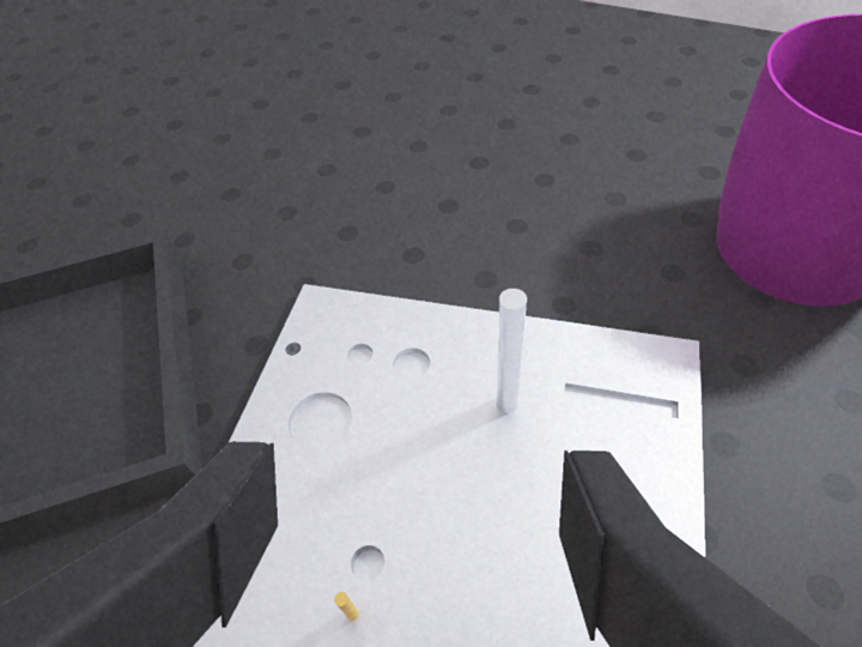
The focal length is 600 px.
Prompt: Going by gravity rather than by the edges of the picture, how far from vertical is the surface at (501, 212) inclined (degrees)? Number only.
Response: 90

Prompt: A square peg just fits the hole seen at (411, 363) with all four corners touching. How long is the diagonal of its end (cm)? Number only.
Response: 1.7

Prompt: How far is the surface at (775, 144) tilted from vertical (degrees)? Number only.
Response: 1

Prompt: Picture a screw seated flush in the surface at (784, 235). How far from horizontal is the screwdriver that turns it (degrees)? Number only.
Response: 5

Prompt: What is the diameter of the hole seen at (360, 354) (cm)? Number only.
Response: 1.2

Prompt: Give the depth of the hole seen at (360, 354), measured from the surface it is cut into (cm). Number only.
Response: 0.3

